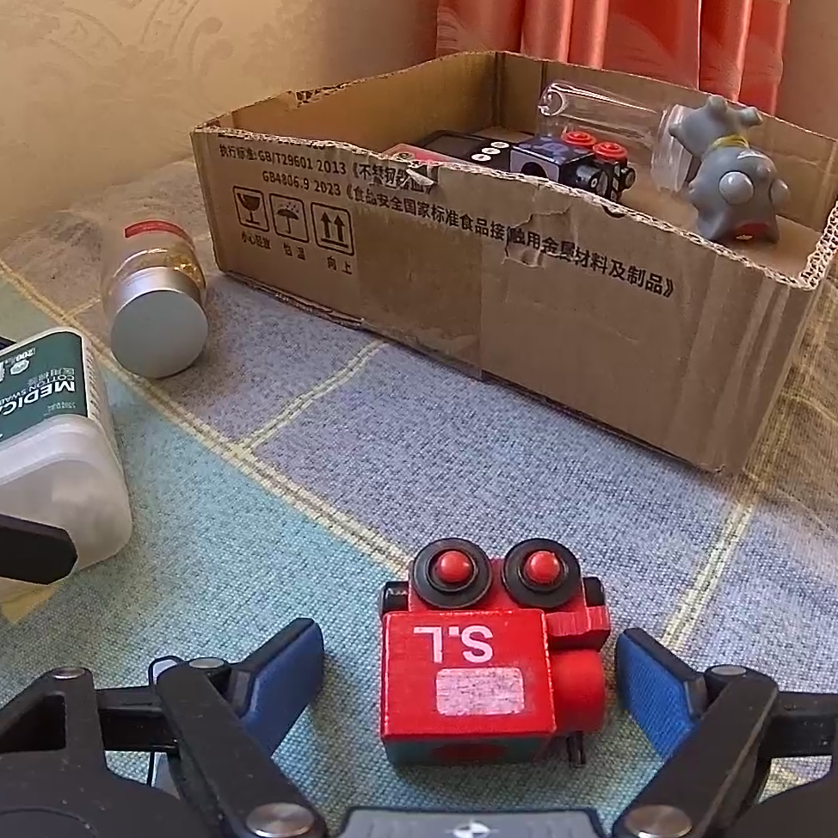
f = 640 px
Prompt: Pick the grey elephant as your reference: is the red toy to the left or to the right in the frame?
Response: Left

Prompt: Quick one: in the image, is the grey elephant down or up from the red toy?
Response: Up

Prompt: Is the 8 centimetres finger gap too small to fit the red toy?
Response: No

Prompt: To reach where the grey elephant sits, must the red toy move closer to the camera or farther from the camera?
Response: Farther

